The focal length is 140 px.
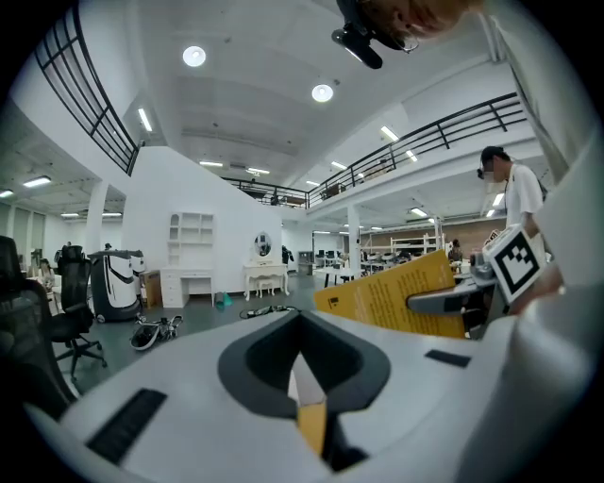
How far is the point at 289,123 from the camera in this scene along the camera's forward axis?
4351mm

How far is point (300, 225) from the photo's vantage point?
22.662 ft

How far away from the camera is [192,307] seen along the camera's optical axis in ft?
6.791

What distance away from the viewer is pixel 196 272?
7.090 feet

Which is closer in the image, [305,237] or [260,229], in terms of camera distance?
[260,229]

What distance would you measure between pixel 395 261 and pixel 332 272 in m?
1.680

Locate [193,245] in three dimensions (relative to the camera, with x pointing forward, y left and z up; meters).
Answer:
(2.500, 2.167, -0.105)

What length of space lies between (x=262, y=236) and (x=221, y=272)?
1.253 m

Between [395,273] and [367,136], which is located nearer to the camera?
[395,273]

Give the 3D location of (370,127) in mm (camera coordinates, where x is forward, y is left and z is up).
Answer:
(4080, -2551, 4132)

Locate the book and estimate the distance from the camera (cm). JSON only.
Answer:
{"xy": [396, 297], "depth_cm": 17.6}

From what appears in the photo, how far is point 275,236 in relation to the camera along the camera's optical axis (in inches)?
139.38

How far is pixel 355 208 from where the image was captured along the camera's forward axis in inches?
147.10

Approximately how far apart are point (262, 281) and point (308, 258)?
412.6cm

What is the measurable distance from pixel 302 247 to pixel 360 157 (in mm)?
5145

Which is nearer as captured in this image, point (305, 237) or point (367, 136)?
point (367, 136)

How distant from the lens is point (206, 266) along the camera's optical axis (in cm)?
261.7

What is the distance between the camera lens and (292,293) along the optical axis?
3316 mm
